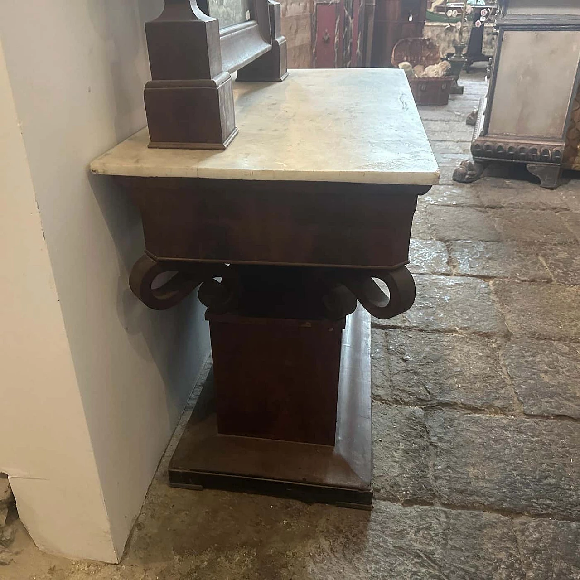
Edge to edge, how wide is the wooden pedestal base, in m? Leave out the unit.

0.45

Depth estimate for the white marble table top, please. (Unit: m) Leave out the unit.

1.54

What's the depth to the wooden pedestal base, in m? Leave out the unit.

1.79

